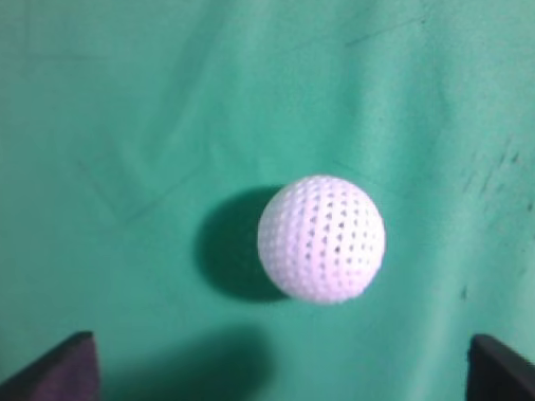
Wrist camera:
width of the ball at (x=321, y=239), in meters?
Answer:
Approximately 0.038 m
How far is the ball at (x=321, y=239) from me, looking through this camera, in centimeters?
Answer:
Approximately 14.5 cm
